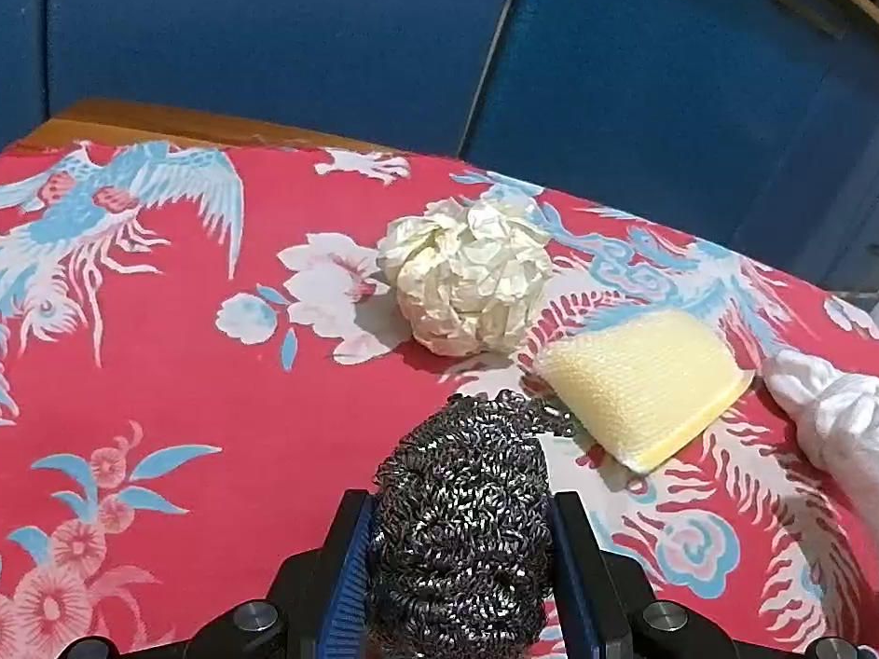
Measure the width of the yellow sponge from the image. No need to be exact.
51 millimeters.

Estimate the camera's range to the yellow sponge. No need to be exact.
195 millimeters.

